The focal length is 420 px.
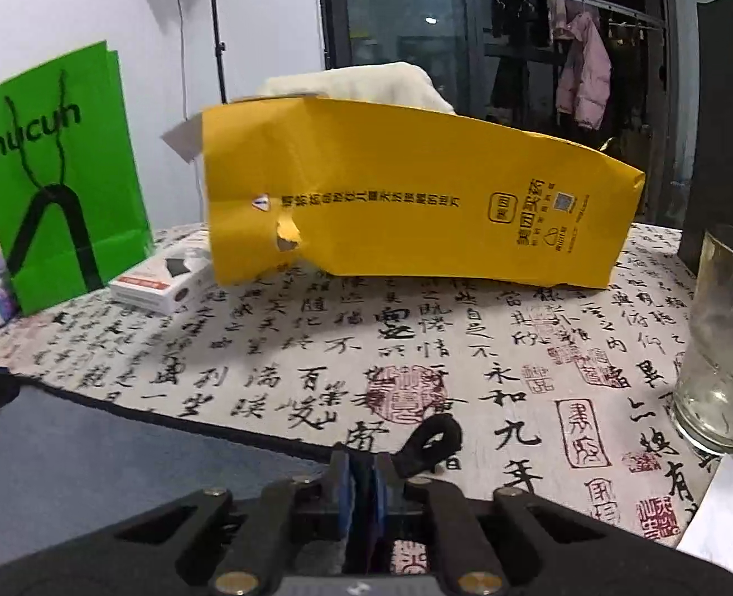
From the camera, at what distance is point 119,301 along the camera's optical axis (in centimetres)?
35.4

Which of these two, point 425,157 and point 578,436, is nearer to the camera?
point 578,436

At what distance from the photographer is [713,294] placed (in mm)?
148

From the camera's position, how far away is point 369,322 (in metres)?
0.282

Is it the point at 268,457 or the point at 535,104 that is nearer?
the point at 268,457

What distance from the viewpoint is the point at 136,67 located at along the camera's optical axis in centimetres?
117.1

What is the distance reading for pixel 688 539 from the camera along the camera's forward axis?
10.9 cm

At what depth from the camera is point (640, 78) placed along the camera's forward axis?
2.417m

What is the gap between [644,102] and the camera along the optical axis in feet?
8.338

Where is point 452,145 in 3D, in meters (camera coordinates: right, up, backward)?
(0.052, 0.094, -0.238)

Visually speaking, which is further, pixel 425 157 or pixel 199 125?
pixel 425 157

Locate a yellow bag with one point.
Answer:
(404,196)

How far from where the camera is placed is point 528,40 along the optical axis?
7.669 ft

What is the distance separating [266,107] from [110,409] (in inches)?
7.50

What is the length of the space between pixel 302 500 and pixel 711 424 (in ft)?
0.700

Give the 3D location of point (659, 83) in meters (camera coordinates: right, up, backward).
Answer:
(2.192, 1.746, -2.258)

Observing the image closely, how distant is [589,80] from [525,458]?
7.975 ft

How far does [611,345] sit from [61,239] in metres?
0.508
